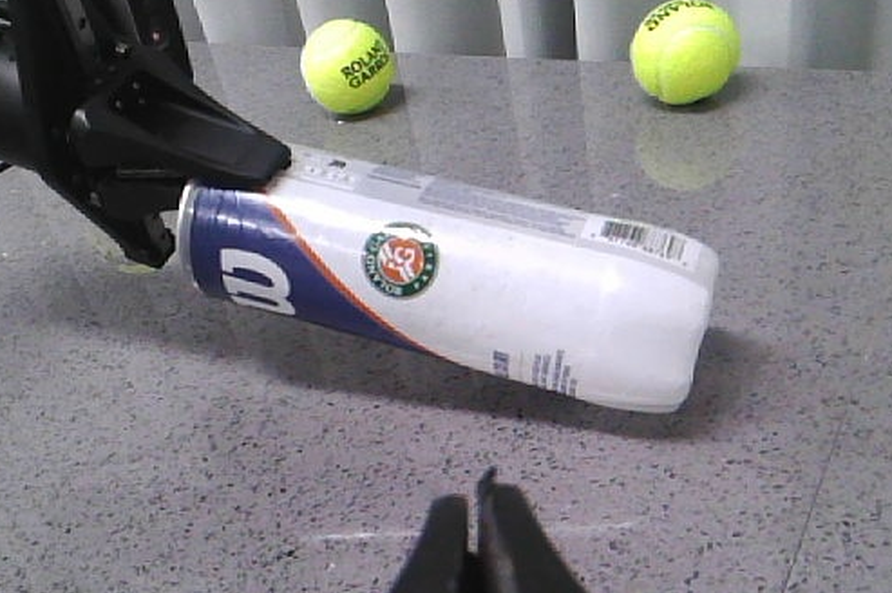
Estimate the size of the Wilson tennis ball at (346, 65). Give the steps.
Actual size ≈ 6.9 cm
Edge pixels: (325, 22), (369, 110)
Apparent size = √((369 − 325)² + (110 − 22)²) = 98 px
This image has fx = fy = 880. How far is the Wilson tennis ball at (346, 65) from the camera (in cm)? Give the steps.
Distance from the camera = focal length × actual size / apparent size = 880 × 6.9 / 98 = 62.0 cm
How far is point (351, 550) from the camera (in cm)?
31.6
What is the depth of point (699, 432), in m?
0.34
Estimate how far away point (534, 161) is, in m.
0.55
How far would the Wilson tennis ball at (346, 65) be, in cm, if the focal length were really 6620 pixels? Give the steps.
Distance from the camera = focal length × actual size / apparent size = 6620 × 6.9 / 98 = 466.1 cm
